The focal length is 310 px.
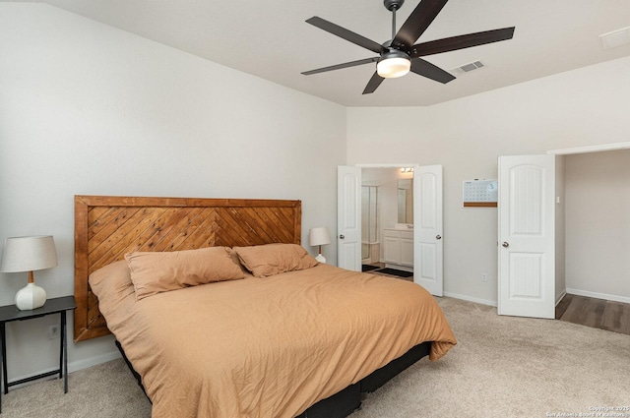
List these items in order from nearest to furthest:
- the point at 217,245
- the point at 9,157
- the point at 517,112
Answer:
the point at 9,157 < the point at 217,245 < the point at 517,112

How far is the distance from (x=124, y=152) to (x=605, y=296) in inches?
261

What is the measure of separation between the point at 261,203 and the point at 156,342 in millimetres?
2362

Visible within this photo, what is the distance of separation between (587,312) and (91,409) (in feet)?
17.9

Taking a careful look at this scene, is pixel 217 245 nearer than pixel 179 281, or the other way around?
pixel 179 281

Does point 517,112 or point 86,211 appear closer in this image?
point 86,211

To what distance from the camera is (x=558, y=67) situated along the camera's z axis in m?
3.67

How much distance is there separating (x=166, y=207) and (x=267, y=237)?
1265 mm

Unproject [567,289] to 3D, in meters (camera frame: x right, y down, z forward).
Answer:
(4.04, 1.29, 5.02)

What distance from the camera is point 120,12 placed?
105 inches

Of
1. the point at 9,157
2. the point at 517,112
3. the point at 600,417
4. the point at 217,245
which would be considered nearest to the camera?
the point at 600,417

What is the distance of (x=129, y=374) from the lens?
263cm

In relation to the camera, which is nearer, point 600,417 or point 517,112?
point 600,417

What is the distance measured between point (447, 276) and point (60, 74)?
207 inches

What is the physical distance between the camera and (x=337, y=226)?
16.1ft

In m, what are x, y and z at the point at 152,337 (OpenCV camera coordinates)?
(-0.92, 0.73, 1.77)

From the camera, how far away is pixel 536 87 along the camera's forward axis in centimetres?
403

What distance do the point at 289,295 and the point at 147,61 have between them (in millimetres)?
2670

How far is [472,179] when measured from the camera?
15.1 feet

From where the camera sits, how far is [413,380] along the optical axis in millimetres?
2514

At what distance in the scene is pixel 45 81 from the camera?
8.49 feet

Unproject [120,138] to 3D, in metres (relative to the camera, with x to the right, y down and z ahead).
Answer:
(-1.83, -0.67, 2.95)

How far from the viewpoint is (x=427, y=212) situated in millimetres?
4965
